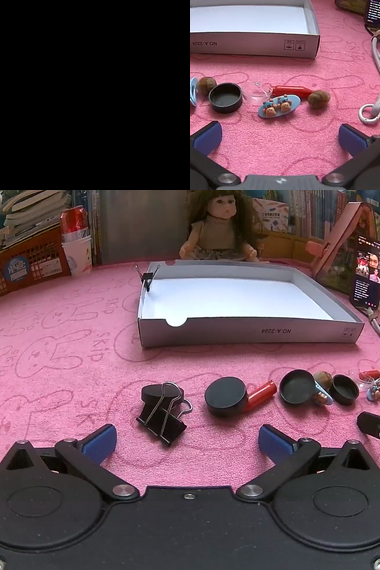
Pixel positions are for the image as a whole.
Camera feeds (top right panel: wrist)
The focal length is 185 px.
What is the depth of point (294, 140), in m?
0.15
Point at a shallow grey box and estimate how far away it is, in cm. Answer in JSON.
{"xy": [224, 49], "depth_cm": 23.8}
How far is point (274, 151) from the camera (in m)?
0.14
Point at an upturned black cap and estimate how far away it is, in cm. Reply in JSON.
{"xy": [225, 97], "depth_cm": 18.0}
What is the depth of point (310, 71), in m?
0.23
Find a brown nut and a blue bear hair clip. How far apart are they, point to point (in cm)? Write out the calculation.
Brown nut: at (319, 99), depth ~ 17.1 cm
Blue bear hair clip: at (279, 107), depth ~ 16.7 cm
Difference across the image ~ 3.8 cm
Depth difference = 17.1 - 16.7 = 0.4 cm
Distance = sqrt(difference across the image**2 + depth difference**2) = sqrt(3.8**2 + 0.4**2) = 3.8 cm
